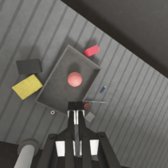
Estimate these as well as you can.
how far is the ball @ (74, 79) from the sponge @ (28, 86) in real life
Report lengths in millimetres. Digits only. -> 200
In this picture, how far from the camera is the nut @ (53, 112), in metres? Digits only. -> 0.410
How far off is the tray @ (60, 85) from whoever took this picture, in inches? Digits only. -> 16.1
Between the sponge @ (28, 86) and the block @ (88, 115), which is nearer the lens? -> sponge
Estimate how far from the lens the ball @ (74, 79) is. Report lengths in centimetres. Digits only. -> 36.5
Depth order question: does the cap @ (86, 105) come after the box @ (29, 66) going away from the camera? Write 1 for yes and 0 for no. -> 1
